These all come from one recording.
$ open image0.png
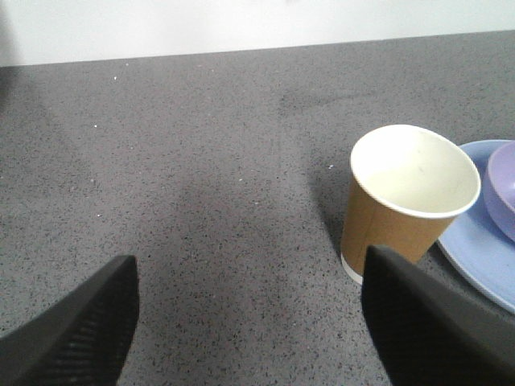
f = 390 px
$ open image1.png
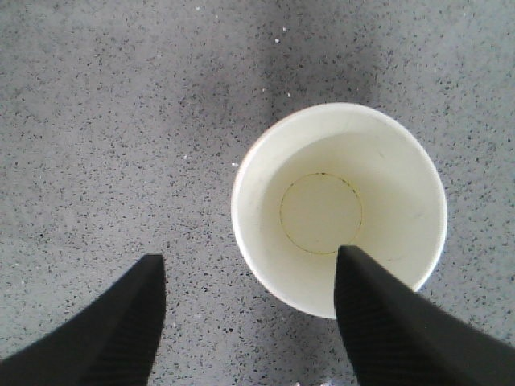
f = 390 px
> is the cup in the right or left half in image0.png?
right
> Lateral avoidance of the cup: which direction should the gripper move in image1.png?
left
